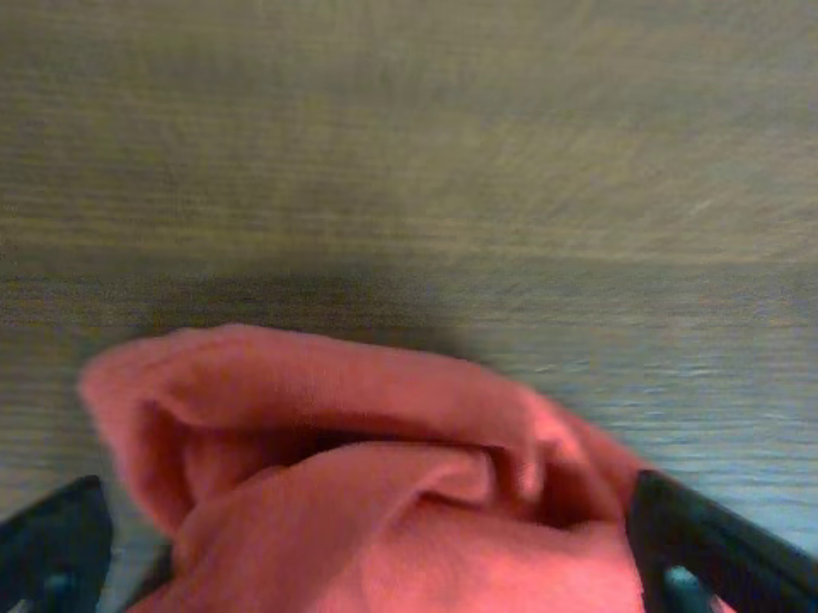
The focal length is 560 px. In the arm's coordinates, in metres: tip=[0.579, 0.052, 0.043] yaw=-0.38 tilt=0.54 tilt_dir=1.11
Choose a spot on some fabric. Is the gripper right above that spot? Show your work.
Fabric: pixel (362, 477)
Where the gripper would land: (364, 478)
Offset right in the picture ≈ -0.001 m
Offset up in the picture ≈ 0.000 m
Picture right, in the arm's axes = (cos(yaw), sin(yaw)) = (cos(-0.38), sin(-0.38)) = (0.929, -0.371)
Picture up, in the arm's axes = (-sin(yaw), cos(yaw)) = (0.371, 0.929)
Move = offset right × picture right + offset up × picture up = -0.001 × (0.929, -0.371) + 0.000 × (0.371, 0.929) = (-0.001, 0.000) m
Target = tip + move = (0.579, 0.052) + (-0.001, 0.000) = (0.578, 0.052) m
Length of the move = √((-0.001)² + 0.000²) = 0.001 m
Lined up (within 0.02 m)? 0.001 < 0.02, so yes
